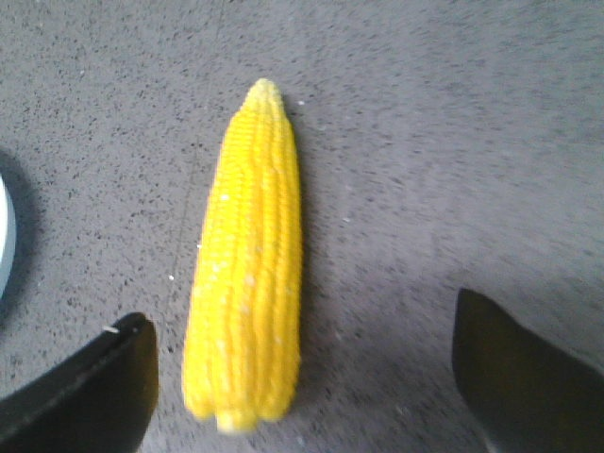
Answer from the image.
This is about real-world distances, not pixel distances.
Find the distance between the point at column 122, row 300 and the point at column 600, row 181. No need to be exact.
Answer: ~0.27 m
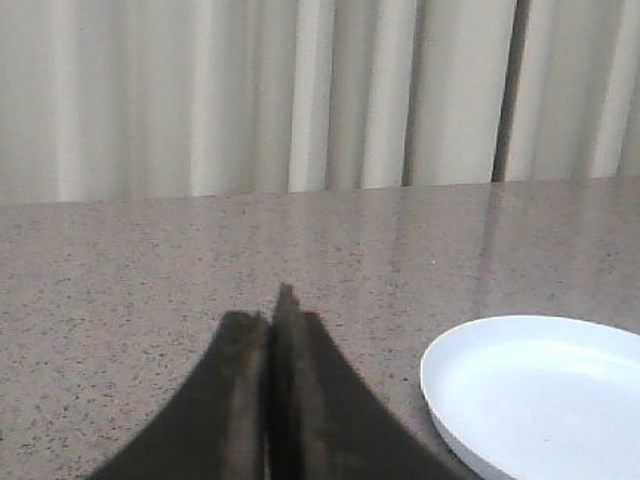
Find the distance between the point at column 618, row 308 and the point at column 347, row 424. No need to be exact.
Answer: ~0.53 m
